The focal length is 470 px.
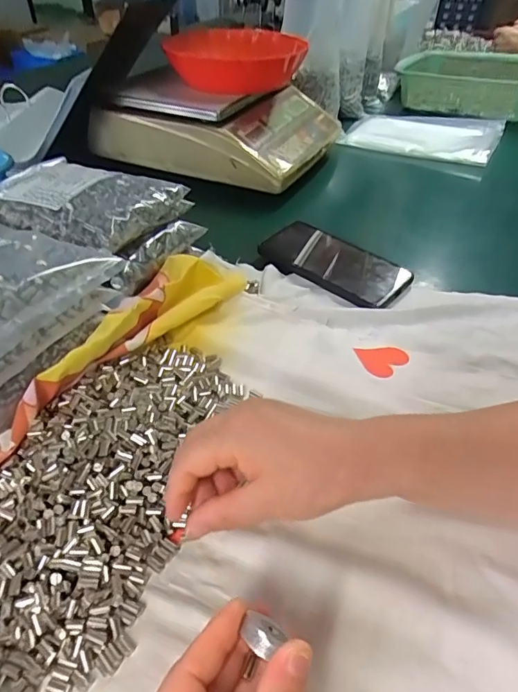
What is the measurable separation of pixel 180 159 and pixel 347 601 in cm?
59.1

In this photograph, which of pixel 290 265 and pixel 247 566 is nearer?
pixel 247 566

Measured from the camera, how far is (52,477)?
30.2 centimetres

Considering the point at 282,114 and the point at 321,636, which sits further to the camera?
the point at 282,114

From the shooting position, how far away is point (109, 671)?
0.797ft

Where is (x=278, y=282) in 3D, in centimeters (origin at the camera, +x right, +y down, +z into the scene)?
(2.1, -6.8, 51.1)

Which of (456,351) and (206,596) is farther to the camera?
(456,351)

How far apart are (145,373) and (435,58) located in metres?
0.97

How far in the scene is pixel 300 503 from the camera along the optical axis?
0.25m

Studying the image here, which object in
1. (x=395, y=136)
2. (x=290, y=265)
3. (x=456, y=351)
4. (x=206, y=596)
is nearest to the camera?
(x=206, y=596)

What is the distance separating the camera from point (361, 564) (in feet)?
0.92

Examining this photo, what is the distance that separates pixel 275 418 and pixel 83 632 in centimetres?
15.1

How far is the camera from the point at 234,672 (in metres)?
0.22

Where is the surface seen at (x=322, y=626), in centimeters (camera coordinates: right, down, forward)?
(3.5, 15.4, 26.1)

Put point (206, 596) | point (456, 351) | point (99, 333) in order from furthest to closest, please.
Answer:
point (456, 351), point (99, 333), point (206, 596)

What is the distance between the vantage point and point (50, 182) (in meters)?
0.45

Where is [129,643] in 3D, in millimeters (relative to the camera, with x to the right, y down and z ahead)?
(-69, 159, 253)

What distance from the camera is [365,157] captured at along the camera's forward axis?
0.81m

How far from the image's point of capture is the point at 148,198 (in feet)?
1.47

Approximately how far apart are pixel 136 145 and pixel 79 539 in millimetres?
578

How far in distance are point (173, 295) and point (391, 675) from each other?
32.4cm

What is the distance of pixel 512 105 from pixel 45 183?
84.8 cm

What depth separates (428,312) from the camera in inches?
18.26
